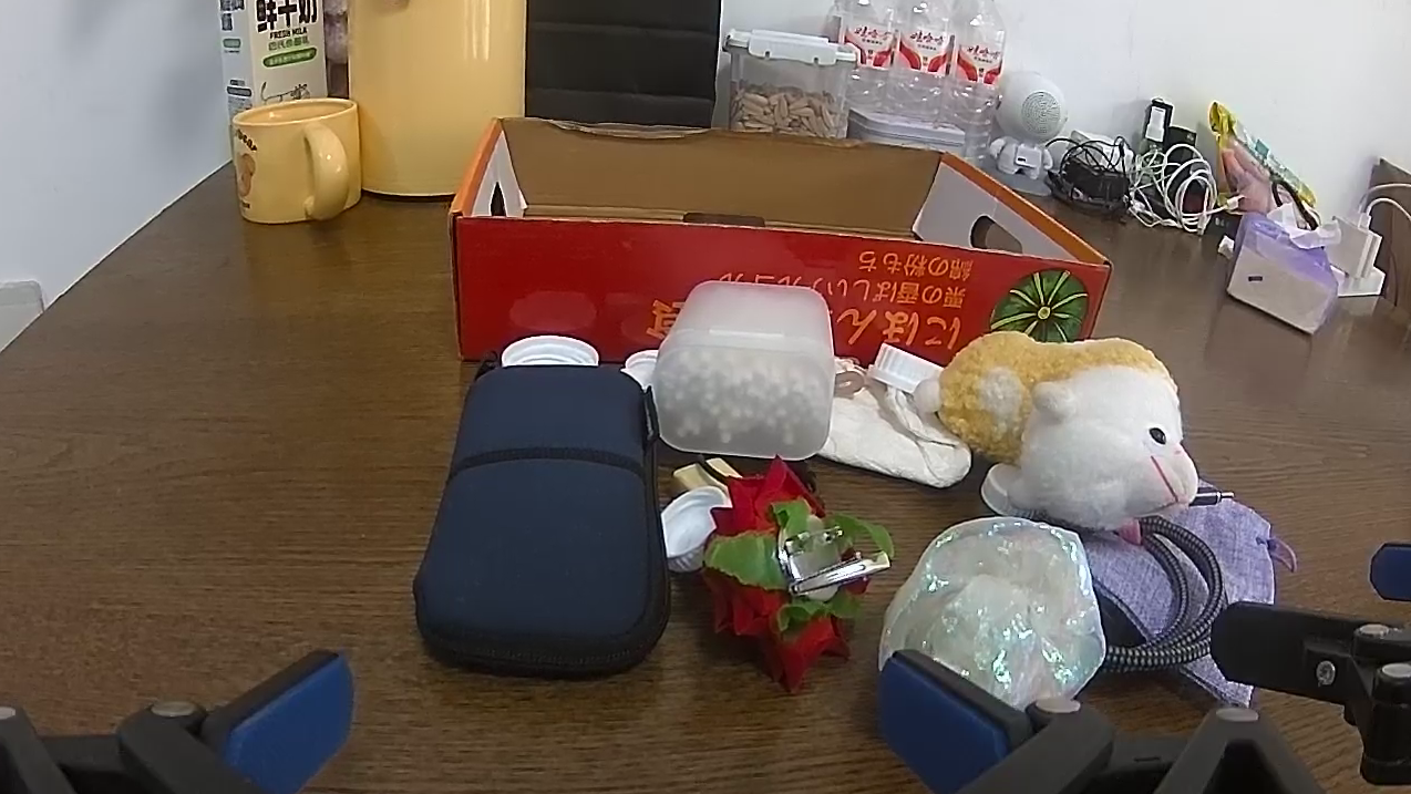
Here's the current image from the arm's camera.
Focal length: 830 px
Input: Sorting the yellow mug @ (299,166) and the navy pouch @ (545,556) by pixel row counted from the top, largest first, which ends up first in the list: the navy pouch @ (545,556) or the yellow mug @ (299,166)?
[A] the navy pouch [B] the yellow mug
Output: A
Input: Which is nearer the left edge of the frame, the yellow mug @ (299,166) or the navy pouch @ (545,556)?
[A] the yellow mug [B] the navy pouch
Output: A
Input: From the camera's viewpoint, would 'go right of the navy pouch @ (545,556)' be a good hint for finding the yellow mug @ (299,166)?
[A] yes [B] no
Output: B
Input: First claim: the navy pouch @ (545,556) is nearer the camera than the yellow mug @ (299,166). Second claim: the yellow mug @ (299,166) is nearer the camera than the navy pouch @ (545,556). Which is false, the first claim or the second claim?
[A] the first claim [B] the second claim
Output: B
